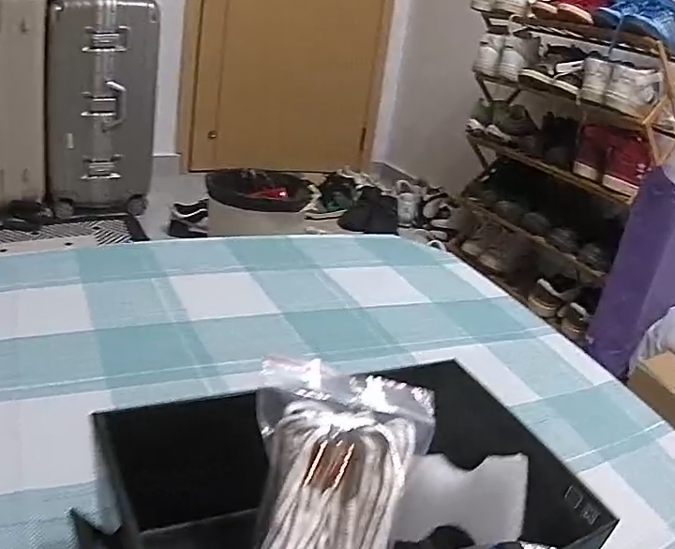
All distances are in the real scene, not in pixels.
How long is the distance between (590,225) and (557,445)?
1362 mm

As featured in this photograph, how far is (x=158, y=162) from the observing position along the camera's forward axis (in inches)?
90.25

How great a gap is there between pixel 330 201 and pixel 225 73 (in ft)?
2.440

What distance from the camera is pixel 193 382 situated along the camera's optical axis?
343 mm

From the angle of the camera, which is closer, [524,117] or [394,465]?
[394,465]

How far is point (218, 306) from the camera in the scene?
43.9cm

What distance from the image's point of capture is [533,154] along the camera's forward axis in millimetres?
1624

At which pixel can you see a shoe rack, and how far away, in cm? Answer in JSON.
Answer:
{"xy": [577, 131], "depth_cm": 151.2}

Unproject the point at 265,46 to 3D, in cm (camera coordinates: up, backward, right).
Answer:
(97.2, -229.7, -26.5)

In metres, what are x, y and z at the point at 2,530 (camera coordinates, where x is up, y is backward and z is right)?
(-0.112, -0.207, -0.149)

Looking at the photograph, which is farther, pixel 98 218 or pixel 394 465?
pixel 98 218

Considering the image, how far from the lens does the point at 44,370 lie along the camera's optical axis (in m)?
0.322

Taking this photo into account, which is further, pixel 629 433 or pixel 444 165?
pixel 444 165

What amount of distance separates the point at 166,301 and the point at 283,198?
3.091 ft

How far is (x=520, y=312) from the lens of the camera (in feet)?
1.799

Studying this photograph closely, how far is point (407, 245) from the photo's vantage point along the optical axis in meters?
0.655

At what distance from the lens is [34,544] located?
0.674 feet

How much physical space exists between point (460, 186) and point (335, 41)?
0.835m

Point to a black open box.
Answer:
[146, 507]
